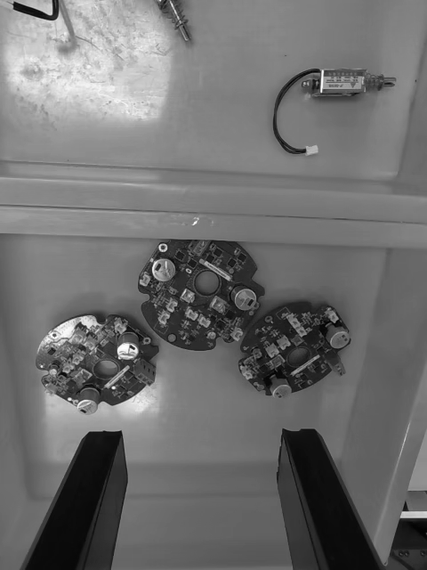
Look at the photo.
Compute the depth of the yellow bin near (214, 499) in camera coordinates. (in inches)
13.5 in.

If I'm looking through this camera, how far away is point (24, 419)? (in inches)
12.0 in.

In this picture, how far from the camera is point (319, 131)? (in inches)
9.5 in.

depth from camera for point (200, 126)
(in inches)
9.3 in.

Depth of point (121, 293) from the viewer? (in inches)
10.6 in.

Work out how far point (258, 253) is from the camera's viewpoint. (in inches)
10.5 in.

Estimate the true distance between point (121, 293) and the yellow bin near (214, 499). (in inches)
9.1 in.

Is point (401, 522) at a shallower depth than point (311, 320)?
No.

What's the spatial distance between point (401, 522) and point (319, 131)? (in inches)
28.7 in.

